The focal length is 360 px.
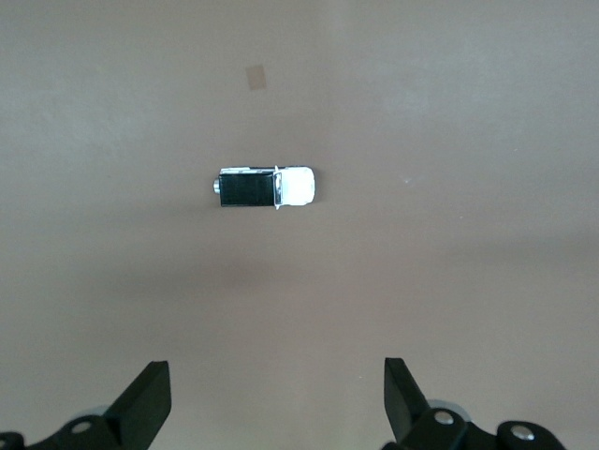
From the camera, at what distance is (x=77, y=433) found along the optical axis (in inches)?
3.94

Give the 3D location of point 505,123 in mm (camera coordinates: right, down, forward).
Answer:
(269, -140, 476)

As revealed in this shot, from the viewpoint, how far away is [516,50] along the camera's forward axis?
1.491 ft

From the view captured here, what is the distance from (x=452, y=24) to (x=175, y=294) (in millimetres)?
533

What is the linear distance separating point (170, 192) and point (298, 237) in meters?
0.193

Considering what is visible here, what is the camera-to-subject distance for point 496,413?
0.586 m

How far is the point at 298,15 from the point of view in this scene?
17.89 inches

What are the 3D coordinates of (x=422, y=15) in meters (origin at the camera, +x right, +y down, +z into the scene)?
(0.150, -0.266, 0.449)

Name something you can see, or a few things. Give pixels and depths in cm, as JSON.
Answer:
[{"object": "toy", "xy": [267, 187], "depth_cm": 47.7}]

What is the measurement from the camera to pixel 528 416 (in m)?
0.585

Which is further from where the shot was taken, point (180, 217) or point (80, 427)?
point (180, 217)

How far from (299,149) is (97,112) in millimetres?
281

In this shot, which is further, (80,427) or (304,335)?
(304,335)

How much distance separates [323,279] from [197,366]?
9.92 inches

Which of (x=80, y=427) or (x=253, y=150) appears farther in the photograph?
(x=253, y=150)

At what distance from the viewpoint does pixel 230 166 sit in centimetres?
50.6

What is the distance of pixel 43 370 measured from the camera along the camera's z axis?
0.598 meters

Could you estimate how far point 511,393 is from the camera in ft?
1.889
